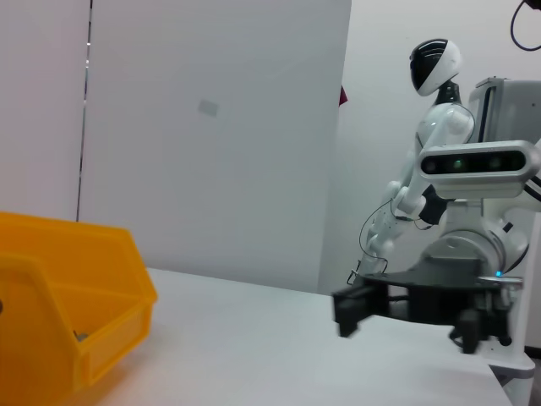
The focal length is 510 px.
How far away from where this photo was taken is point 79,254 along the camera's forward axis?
0.482 meters

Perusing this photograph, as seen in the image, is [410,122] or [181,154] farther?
[410,122]

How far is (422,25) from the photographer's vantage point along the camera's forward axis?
2506mm

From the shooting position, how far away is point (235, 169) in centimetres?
81.1

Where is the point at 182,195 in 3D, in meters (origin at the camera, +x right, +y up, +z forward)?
(-0.132, 0.015, 0.826)

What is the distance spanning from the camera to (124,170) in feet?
2.734

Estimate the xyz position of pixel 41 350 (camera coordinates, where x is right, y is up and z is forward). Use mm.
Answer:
(-153, -100, 357)

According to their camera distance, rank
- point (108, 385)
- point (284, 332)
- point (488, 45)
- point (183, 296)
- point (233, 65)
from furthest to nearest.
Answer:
point (488, 45)
point (233, 65)
point (183, 296)
point (284, 332)
point (108, 385)

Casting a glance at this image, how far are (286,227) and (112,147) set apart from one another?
1.015ft

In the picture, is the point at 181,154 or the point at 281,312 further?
the point at 181,154

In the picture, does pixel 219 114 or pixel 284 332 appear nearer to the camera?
pixel 284 332

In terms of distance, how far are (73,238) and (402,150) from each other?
2280 millimetres

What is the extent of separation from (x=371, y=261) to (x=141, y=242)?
1.263 metres

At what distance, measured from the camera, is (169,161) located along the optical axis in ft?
2.700

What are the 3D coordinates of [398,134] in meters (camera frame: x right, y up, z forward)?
(0.665, 0.350, 2.564)

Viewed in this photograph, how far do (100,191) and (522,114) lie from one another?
1.591 meters

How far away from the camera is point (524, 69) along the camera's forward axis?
2477mm

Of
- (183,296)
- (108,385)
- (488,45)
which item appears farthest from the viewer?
(488,45)

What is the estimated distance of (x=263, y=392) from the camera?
1.465ft

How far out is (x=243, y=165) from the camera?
80.9cm

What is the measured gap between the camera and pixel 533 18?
96.28 inches

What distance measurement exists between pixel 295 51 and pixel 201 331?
0.442m

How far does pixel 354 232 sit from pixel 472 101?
895 millimetres
